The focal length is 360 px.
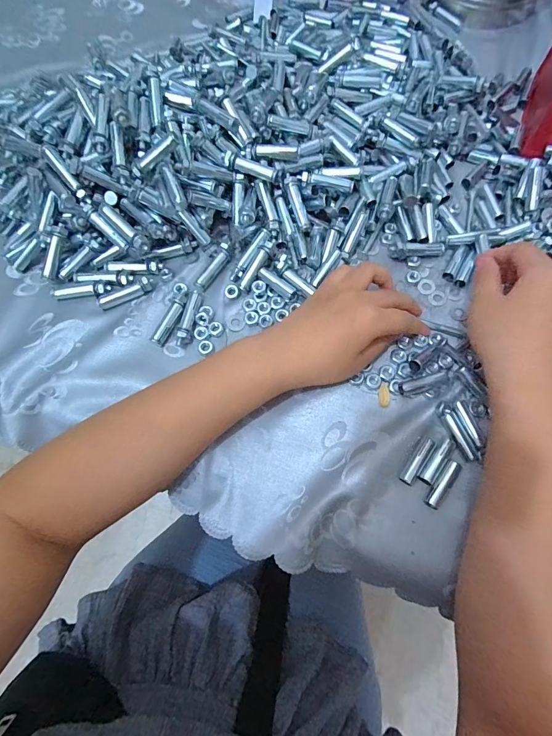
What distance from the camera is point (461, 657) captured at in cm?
23.7

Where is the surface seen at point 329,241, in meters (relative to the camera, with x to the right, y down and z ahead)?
(0.051, -0.119, 0.341)

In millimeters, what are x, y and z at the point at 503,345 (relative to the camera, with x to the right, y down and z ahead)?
(153, -15, 243)

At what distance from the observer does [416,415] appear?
297mm

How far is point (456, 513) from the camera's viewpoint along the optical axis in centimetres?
27.4

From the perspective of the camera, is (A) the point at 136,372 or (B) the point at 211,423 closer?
(B) the point at 211,423

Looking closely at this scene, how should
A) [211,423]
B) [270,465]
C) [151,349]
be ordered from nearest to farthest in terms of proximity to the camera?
[211,423], [270,465], [151,349]

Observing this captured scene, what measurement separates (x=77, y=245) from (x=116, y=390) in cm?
15.1

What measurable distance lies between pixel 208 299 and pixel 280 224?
0.328 ft

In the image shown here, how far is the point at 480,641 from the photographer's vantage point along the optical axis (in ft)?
0.742

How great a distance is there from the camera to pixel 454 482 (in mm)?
281

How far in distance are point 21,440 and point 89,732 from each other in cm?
22.0

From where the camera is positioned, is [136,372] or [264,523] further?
[136,372]

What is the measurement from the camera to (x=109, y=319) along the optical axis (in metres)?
0.334

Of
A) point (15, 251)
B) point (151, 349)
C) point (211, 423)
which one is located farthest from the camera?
point (15, 251)

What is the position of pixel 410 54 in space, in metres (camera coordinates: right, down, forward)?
(0.166, -0.386, 0.445)

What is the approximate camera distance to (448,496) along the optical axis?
278mm

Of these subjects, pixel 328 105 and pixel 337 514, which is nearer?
pixel 337 514

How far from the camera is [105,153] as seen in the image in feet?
1.066

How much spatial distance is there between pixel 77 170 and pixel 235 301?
6.99 inches

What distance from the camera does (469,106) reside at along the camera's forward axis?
1.360ft

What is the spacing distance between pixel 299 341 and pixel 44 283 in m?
0.258

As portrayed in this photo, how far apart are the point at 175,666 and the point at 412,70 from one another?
0.677 m
